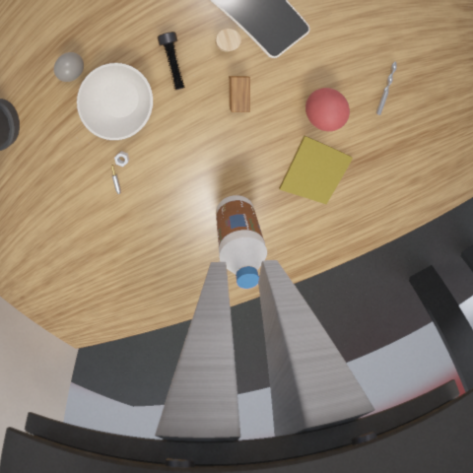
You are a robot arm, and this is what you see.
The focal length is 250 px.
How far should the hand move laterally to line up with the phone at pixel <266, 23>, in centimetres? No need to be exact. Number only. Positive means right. 6
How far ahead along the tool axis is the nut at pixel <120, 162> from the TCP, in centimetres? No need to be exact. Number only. 30
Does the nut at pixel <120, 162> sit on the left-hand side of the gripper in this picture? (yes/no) Yes
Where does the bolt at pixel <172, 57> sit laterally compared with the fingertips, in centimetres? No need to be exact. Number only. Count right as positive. -6
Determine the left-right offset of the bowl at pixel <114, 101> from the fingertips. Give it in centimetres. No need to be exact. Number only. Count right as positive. -15
